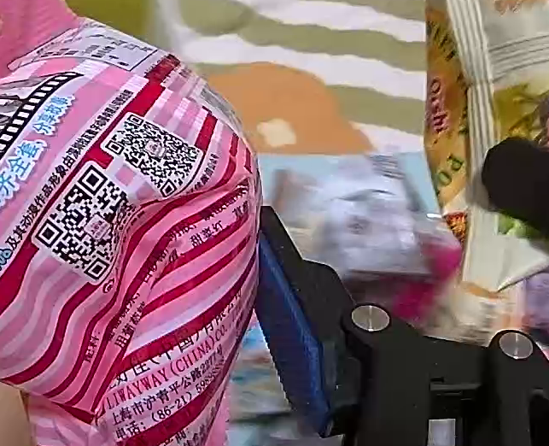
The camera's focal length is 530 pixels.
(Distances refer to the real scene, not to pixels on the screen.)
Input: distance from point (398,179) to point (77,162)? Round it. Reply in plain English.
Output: Approximately 30 cm.
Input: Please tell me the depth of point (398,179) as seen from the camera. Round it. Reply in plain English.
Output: Depth: 35 cm.
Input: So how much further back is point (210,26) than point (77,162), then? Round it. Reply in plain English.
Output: My estimate is 65 cm.
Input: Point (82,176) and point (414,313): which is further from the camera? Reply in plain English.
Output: I'd go with point (414,313).
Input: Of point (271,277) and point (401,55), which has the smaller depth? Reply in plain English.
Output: Point (271,277) sits closer.
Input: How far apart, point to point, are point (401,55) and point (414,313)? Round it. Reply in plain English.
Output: That's roughly 62 cm.
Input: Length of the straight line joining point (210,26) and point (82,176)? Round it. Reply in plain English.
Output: Approximately 71 cm.
